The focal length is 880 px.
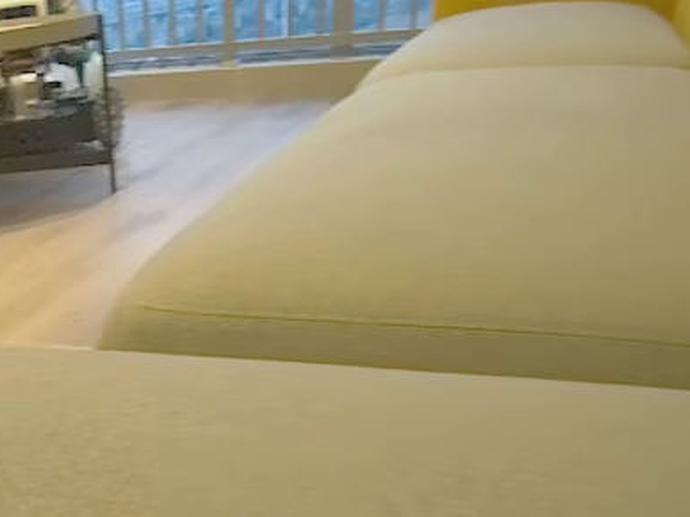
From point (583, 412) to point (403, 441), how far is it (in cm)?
8.0

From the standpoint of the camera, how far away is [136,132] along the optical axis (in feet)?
11.101

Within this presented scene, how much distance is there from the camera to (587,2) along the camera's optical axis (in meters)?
2.674

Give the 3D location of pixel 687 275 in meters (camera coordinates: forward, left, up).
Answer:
(0.691, -0.216, -0.018)

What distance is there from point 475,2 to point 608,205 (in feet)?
7.271

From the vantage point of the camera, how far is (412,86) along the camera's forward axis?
1488mm

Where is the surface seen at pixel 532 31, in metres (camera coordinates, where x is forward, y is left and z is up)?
(2.126, -0.344, 0.434)

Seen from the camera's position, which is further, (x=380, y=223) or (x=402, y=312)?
(x=380, y=223)

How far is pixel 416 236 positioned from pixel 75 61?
2690 millimetres

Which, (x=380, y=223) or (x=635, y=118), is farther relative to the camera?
(x=635, y=118)

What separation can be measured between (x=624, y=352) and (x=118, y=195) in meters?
2.021

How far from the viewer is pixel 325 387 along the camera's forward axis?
0.447 m

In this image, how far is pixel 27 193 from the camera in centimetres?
257.8

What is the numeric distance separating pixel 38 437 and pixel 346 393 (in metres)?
0.149

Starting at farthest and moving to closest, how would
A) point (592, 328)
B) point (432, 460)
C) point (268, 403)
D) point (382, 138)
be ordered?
point (382, 138), point (592, 328), point (268, 403), point (432, 460)

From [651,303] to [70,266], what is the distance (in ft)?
4.787

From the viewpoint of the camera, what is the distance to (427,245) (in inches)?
28.86

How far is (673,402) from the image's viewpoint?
43.5 centimetres

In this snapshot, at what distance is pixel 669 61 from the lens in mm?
1745

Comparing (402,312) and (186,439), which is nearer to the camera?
(186,439)

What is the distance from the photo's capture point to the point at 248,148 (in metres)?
3.013

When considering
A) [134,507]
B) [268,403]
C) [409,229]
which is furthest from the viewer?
[409,229]

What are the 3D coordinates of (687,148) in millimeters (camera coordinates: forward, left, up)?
(1046, -315, 94)
